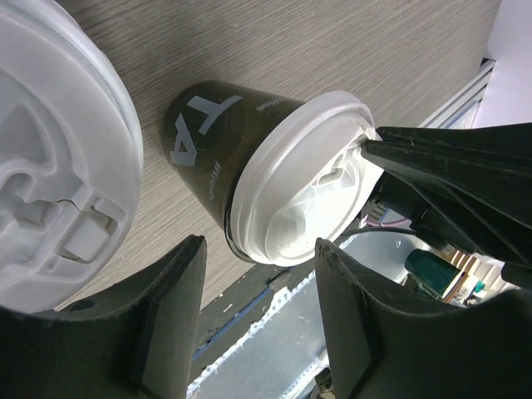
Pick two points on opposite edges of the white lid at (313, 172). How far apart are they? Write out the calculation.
True span ≈ 8.0 cm
Edge pixels: (247, 253), (367, 109)
Span in pixels = sqrt((367 - 247)^2 + (253 - 109)^2) = 187 px
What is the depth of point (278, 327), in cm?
47.7
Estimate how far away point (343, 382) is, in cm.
9.7
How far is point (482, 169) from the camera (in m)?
0.11
